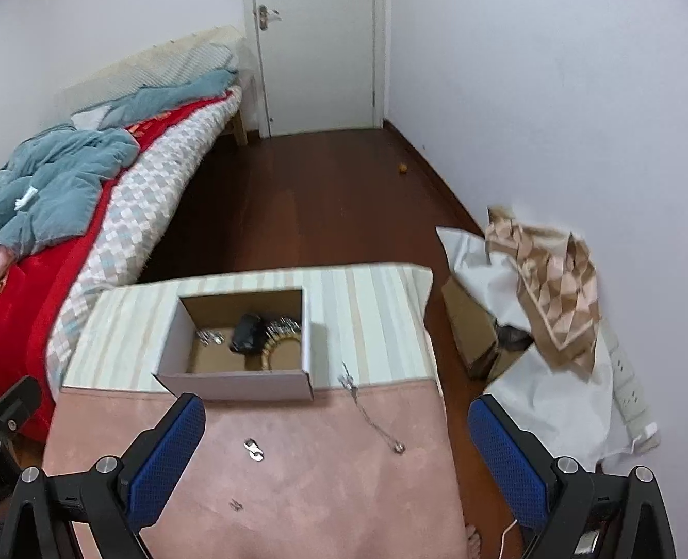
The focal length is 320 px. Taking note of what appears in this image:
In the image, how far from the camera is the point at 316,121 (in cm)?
218.9

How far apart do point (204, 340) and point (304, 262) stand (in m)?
0.797

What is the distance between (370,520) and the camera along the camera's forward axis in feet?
0.834

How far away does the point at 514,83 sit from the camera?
76.4 centimetres

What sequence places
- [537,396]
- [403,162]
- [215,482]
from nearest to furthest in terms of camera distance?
[215,482]
[537,396]
[403,162]

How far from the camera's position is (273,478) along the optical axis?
0.286m

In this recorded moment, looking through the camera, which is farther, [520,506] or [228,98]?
[228,98]

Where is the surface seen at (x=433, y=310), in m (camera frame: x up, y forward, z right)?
(-0.100, 1.016, 0.296)

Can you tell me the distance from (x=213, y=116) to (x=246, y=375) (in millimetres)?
1370

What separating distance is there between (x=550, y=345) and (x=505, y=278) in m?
0.232

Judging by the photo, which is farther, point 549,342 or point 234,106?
point 234,106

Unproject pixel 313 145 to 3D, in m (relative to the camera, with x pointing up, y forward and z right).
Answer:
(0.923, 2.037, -0.200)

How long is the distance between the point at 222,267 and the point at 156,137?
0.619 meters

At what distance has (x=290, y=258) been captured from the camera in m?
1.208

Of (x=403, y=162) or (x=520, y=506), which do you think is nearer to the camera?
(x=520, y=506)

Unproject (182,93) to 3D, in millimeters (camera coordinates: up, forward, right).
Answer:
(1101, 1439, -917)

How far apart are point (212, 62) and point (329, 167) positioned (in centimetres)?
109.2

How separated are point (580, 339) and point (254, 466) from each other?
0.684 metres

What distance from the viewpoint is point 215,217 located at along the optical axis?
143.3cm

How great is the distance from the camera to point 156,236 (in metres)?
0.668

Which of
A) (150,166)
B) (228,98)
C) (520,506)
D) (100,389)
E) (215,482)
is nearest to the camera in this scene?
(520,506)

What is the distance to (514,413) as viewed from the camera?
2.005 ft

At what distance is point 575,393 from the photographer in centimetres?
56.7
